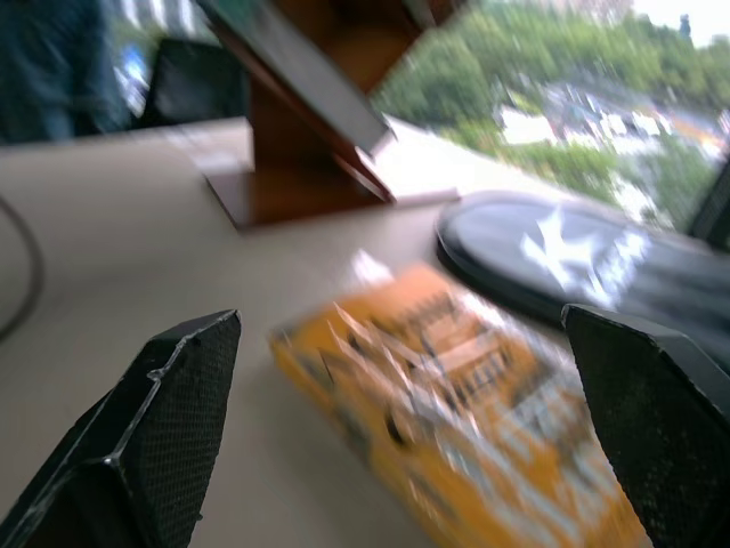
the spot at (x=193, y=160) distance to camera (inches): 23.7
the spot at (x=511, y=418) distance to camera (inches): 9.4
the spot at (x=527, y=235) distance to camera (inches): 17.9
the spot at (x=492, y=258) distance to camera (inches): 16.0
